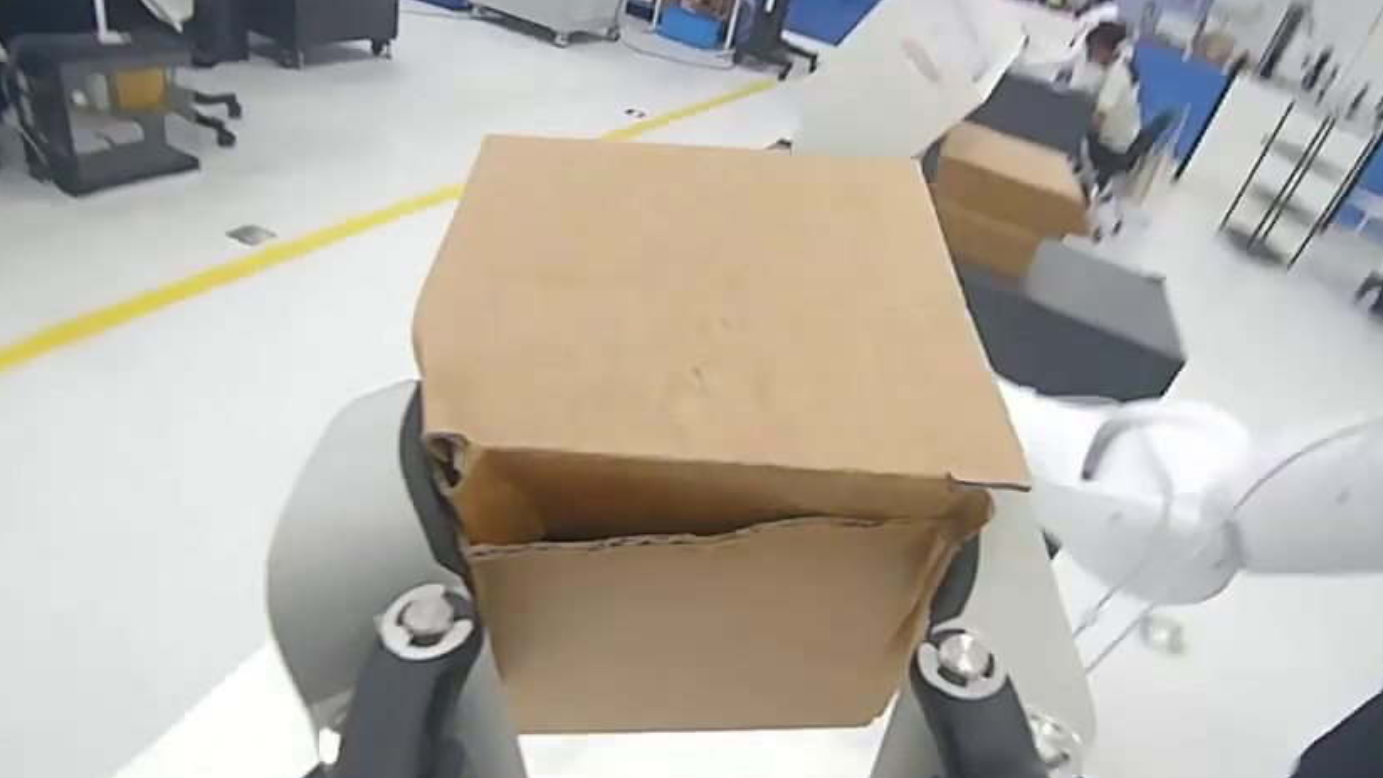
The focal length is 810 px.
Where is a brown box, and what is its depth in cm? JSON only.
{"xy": [718, 436], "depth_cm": 9.7}
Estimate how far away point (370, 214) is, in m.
2.893
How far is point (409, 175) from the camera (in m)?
3.258
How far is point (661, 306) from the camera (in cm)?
11.2
